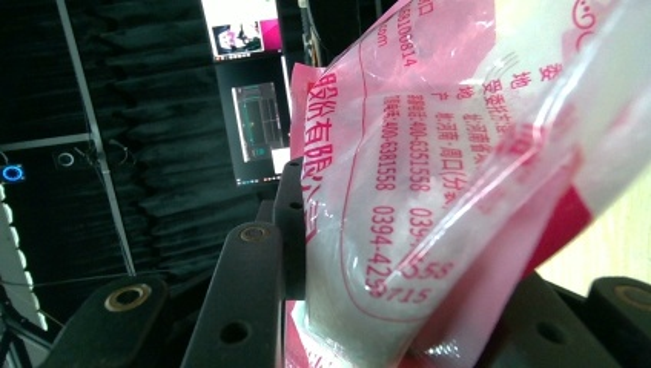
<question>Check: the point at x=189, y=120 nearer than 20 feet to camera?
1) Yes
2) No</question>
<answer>1</answer>
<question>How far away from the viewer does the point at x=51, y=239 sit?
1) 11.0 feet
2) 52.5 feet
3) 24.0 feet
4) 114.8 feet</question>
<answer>1</answer>
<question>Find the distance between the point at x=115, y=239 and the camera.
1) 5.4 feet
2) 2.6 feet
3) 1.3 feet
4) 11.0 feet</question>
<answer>4</answer>
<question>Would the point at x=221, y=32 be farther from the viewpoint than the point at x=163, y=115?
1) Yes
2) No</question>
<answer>2</answer>
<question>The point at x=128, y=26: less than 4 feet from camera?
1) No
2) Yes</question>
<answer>1</answer>
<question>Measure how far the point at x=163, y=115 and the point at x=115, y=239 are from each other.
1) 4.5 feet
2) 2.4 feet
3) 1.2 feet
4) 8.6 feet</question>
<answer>1</answer>
